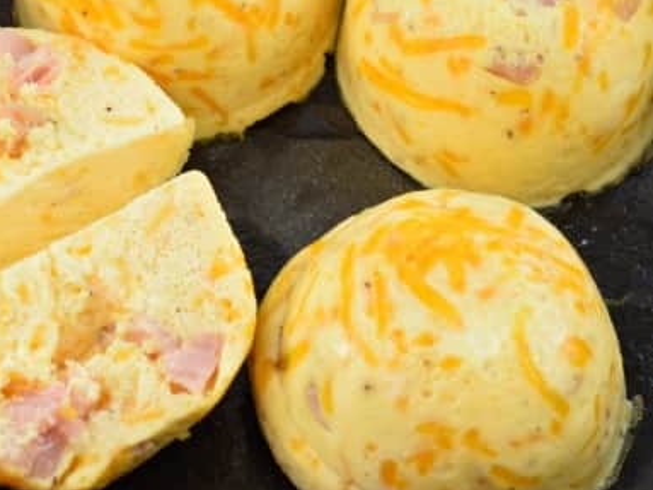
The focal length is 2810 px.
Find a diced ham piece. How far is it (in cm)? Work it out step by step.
Pixel: (40, 429)
Opposite edges: (29, 477), (50, 385)
Apparent size = √((50 - 29)² + (477 - 385)²) = 94 px
Real size ≈ 1.3 cm
Depth = focal length · real size / apparent size = 2810 · 1.3 / 94 = 38.9 cm
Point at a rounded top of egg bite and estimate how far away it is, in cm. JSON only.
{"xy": [444, 376], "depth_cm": 39.0}
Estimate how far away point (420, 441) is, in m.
0.389
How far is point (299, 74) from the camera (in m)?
0.449
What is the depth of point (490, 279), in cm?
39.5
